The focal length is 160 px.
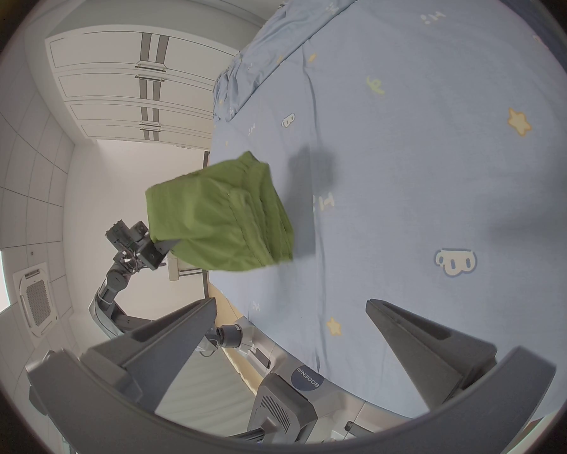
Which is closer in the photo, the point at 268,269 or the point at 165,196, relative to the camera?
the point at 165,196

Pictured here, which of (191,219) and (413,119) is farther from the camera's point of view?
(191,219)

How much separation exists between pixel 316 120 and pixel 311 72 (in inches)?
6.33

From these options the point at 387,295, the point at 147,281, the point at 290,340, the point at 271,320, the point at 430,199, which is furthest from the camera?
the point at 147,281

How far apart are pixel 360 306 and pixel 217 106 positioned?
1160 mm

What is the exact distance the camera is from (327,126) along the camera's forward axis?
28.6 centimetres

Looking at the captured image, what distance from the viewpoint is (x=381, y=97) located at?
0.639 ft

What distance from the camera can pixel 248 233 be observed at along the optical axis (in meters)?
0.276

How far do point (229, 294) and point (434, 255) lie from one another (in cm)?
75.1

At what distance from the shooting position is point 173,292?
106.36 inches

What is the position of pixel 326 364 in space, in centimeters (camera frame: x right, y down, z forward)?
(9.0, 29.3, 28.1)

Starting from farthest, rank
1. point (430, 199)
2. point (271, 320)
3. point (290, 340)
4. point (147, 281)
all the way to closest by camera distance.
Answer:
point (147, 281), point (271, 320), point (290, 340), point (430, 199)

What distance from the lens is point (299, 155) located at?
0.349 metres

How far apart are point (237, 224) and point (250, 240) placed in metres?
0.036

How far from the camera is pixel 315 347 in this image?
1.014ft

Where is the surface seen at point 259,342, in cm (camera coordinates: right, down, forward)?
(-8.2, 38.0, 47.0)

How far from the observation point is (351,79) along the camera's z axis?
0.753 ft

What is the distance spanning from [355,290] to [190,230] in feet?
0.983

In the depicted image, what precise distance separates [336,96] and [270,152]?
0.764 feet

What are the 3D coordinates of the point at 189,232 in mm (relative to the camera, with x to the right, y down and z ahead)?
(-167, 10, 268)

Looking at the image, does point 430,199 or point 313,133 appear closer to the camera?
point 430,199

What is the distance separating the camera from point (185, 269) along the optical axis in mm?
2846

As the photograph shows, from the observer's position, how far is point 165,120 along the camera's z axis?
4.217ft
